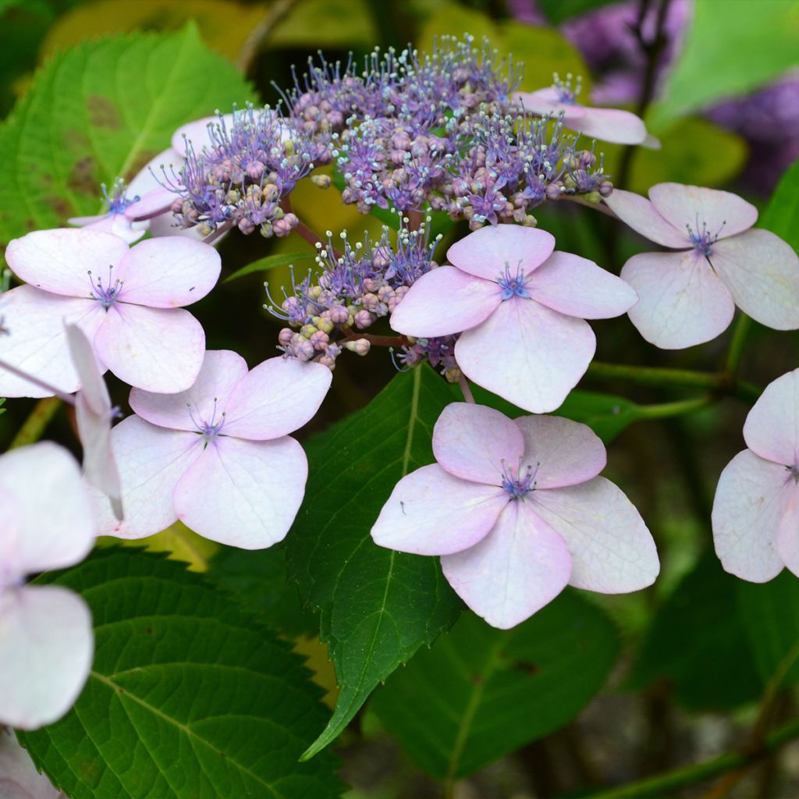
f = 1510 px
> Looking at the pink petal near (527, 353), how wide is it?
2.0 cm
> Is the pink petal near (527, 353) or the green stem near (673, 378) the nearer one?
The pink petal
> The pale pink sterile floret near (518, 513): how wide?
3.8 cm
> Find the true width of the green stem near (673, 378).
0.3 cm
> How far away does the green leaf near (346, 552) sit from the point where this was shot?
22.6 cm
